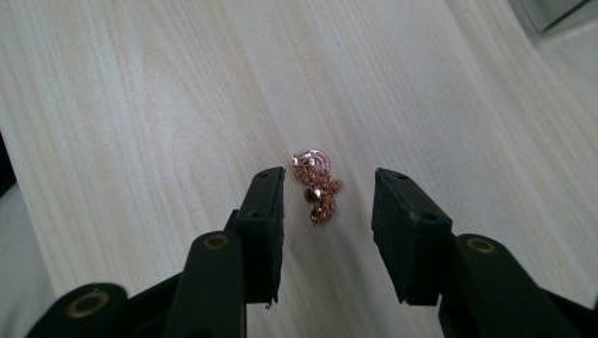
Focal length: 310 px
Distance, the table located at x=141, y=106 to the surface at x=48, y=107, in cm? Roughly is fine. Around 4 cm, point to point.
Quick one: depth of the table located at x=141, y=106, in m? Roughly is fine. I'd say 0.13 m.
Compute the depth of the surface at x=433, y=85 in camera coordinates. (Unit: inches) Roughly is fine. 5 in, roughly.
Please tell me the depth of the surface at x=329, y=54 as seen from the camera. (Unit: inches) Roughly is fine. It's about 5 in away.
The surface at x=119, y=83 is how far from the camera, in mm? Its depth is about 129 mm.
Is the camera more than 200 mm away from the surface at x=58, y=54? Nope
